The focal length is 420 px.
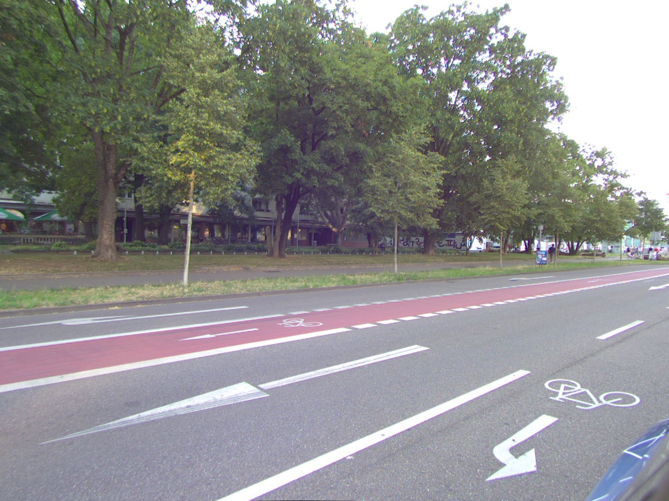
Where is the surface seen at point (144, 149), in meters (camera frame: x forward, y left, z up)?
(10.99, 5.22, 2.68)

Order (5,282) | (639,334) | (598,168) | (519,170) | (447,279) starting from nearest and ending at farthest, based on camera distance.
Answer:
(639,334)
(5,282)
(447,279)
(519,170)
(598,168)

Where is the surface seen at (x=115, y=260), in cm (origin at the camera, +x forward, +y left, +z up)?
(1693, 927, -43)

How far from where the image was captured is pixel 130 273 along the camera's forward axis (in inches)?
589

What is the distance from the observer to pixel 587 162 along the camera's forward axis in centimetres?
4967

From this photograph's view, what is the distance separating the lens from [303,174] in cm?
1753

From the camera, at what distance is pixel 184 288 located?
11.9m

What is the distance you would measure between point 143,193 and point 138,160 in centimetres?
95

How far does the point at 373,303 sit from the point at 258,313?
3.20m

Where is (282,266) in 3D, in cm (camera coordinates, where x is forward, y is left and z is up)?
(1990, 252, -74)

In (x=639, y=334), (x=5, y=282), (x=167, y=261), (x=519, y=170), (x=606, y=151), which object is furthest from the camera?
(x=606, y=151)

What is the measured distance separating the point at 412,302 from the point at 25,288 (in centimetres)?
1024

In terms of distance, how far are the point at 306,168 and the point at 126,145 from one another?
7744 millimetres

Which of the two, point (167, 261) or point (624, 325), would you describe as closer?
point (624, 325)

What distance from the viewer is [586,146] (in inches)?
2211

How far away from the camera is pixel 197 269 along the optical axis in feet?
55.2

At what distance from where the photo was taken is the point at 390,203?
1862 centimetres

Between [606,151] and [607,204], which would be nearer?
[607,204]

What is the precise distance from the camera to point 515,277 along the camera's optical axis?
2136cm

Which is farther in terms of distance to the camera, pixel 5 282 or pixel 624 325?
pixel 5 282

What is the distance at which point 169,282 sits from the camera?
42.9 ft

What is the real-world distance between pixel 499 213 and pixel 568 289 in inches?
449

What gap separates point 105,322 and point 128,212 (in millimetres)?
46156
